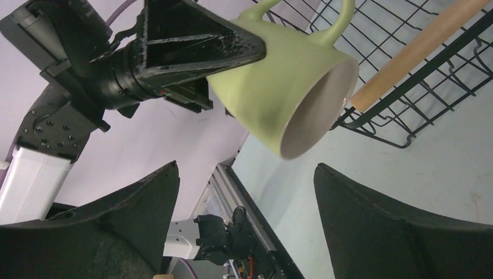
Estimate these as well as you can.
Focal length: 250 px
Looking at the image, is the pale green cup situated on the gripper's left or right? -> For the pale green cup, it's right.
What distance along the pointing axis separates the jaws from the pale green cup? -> Approx. 30 millimetres.
